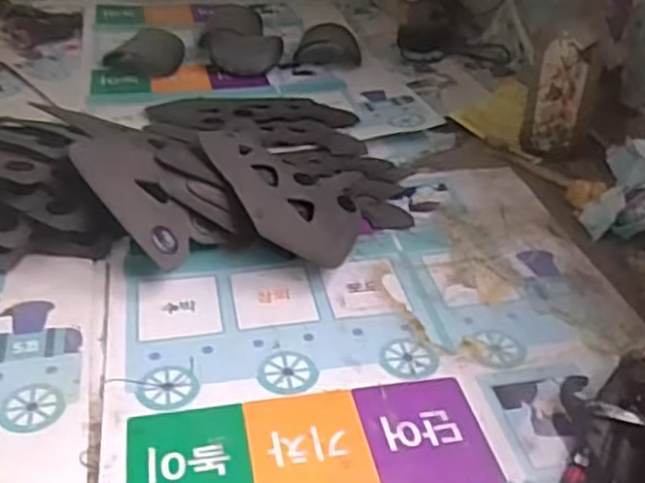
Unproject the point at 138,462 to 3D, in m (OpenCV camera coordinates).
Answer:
(-0.109, 0.130, 0.424)

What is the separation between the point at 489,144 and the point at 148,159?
36.9 centimetres

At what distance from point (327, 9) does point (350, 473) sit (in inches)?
36.07

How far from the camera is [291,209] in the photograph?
0.59 m

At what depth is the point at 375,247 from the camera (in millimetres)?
613

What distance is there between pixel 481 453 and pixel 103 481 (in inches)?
8.80

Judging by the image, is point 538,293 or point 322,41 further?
point 322,41

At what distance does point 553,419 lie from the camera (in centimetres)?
46.1

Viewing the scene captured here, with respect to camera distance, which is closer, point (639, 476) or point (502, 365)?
point (639, 476)

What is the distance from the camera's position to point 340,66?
959 mm

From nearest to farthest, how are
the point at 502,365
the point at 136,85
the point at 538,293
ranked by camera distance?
the point at 502,365
the point at 538,293
the point at 136,85

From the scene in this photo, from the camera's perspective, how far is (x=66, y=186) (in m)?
0.58

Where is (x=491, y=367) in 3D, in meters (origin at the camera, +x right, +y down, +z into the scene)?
(0.115, 0.086, 0.500)

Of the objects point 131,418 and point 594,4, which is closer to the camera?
point 131,418

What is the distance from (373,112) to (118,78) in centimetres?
33.6

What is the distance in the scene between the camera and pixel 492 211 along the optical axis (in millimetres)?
669

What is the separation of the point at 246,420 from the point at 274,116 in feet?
1.40

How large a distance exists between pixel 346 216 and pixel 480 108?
306 millimetres

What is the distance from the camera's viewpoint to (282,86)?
35.78 inches

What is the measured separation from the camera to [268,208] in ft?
1.88

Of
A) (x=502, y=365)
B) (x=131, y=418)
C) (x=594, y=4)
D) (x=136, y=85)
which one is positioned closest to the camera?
(x=131, y=418)

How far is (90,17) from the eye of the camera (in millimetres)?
1092

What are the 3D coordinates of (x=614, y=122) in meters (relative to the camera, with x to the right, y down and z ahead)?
(0.324, -0.132, 0.814)
